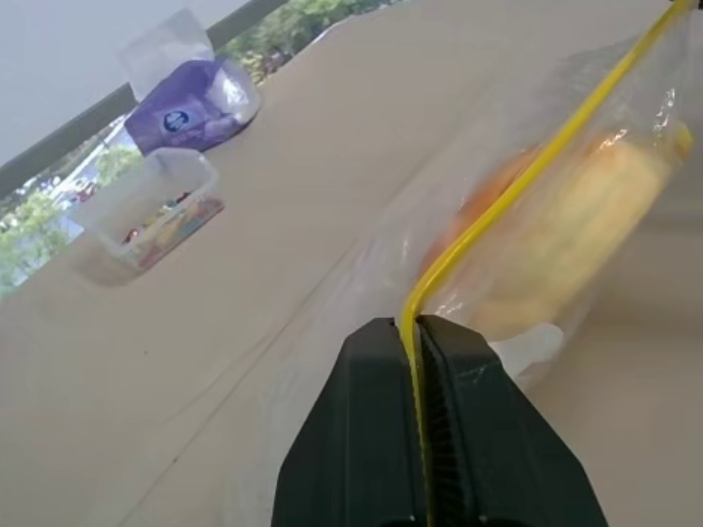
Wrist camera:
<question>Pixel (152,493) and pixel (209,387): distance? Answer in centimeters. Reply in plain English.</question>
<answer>Roughly 5.4 cm.</answer>
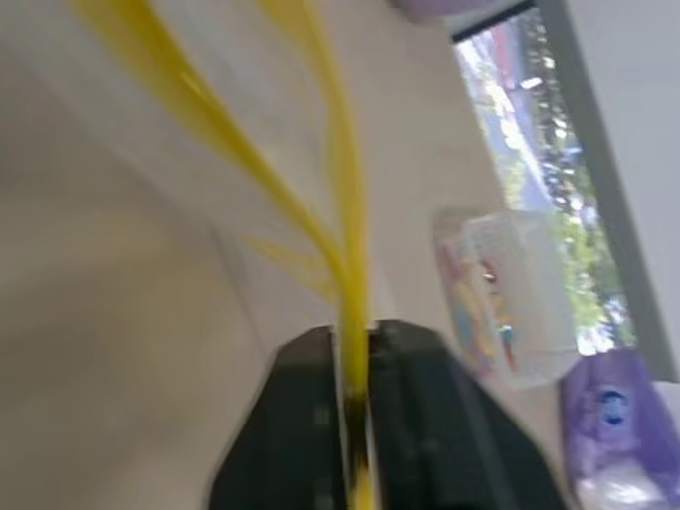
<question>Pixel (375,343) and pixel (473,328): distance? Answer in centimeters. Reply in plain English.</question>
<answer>Roughly 27.2 cm.</answer>
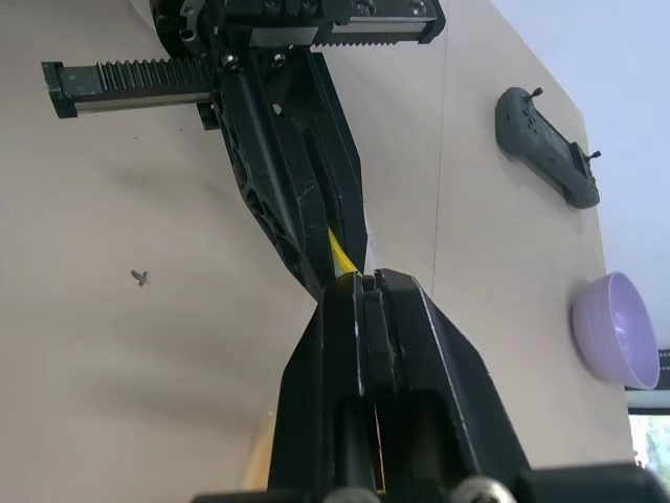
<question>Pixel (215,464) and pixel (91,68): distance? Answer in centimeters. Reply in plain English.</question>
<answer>Roughly 15.1 cm.</answer>
